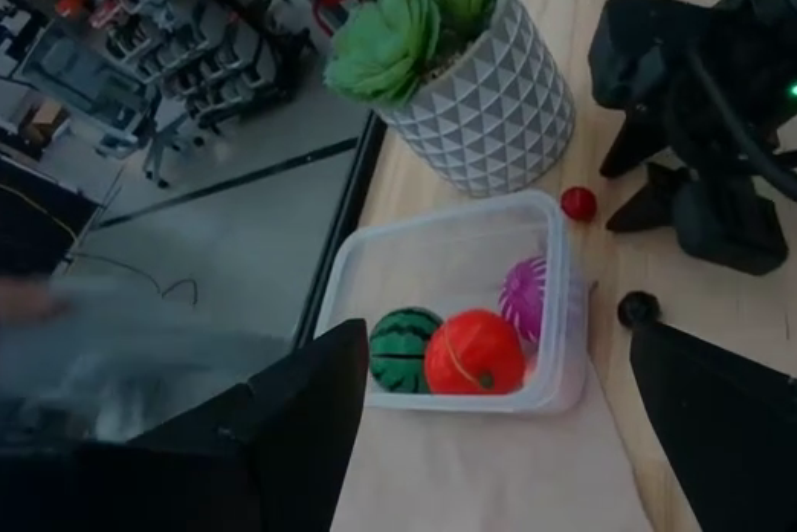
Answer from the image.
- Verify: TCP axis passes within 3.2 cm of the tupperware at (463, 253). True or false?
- False.
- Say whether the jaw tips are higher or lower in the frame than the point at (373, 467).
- Higher.
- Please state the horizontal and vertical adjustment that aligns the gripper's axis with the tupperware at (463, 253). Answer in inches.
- Left by 0.3 in, then down by 3.1 in.
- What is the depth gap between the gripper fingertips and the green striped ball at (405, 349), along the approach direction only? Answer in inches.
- 7.3 in.
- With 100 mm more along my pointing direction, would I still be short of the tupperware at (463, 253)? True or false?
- True.
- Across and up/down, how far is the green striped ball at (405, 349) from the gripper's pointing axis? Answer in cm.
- Left by 4.5 cm, then down by 10.8 cm.
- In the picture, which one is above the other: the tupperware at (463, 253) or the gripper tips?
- The tupperware at (463, 253).
